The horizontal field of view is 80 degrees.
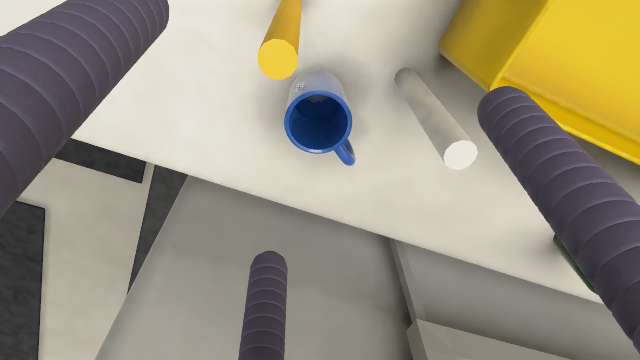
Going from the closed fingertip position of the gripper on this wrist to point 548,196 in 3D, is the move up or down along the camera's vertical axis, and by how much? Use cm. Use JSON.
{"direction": "down", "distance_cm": 1.9}

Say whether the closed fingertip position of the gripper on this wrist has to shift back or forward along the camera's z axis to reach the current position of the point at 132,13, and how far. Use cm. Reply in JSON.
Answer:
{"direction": "back", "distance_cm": 5.7}

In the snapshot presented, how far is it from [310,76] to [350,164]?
0.301ft

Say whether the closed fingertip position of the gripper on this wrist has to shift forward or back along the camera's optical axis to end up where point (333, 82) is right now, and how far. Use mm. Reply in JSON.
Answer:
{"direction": "forward", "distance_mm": 213}

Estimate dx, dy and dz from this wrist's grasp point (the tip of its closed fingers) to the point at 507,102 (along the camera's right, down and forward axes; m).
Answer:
(0.061, -0.009, -0.025)

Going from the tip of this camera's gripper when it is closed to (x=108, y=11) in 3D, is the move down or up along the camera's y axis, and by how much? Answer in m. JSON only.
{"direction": "up", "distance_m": 0.019}

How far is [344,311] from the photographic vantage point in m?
0.510

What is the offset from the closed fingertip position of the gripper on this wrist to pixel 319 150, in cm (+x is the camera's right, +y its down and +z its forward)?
(0.4, -1.2, 20.8)

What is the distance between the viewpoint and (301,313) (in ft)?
1.570

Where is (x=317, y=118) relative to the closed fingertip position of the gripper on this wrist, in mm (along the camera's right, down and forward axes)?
(1, -50, 260)

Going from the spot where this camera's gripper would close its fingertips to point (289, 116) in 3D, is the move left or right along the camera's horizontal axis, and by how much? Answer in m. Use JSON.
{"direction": "left", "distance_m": 0.023}

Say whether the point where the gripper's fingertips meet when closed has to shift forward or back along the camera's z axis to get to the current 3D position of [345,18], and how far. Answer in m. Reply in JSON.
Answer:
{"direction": "forward", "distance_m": 0.215}

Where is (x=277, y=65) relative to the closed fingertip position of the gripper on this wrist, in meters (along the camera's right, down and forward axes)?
(-0.017, -0.042, 0.048)

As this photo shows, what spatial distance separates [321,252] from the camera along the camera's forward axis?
59.0 cm

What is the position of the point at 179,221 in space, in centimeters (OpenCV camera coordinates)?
(-19.5, 5.7, 52.8)

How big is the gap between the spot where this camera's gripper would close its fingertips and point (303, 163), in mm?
296

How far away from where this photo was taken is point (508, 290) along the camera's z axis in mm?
714

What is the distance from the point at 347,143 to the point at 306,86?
85mm

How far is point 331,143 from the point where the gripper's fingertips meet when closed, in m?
0.213

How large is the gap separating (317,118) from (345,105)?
79mm
